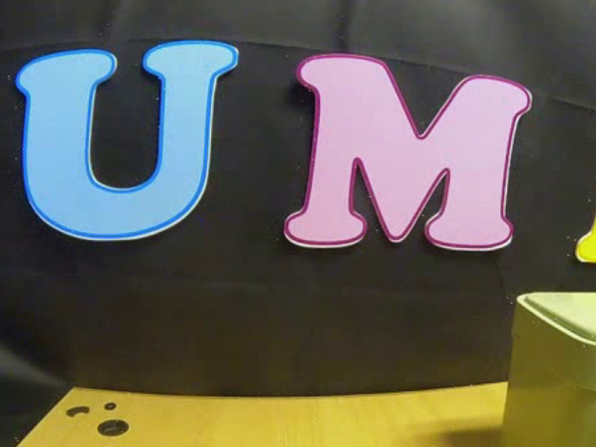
Operator: Check whether the distance from the camera to the spot at pixel (536,108) exceeds 1.4 meters.
1. No 2. Yes
Robot: 1
Operator: Check whether the distance from the camera to the spot at pixel (39,135) exceeds 0.7 meters.
1. No 2. Yes
Robot: 1
Operator: Check whether the distance from the camera to the spot at pixel (378,407) exceeds 0.49 meters.
1. Yes 2. No
Robot: 1
Operator: Check whether the distance from the camera to the spot at pixel (209,328) exceeds 1 meter.
1. No 2. Yes
Robot: 1
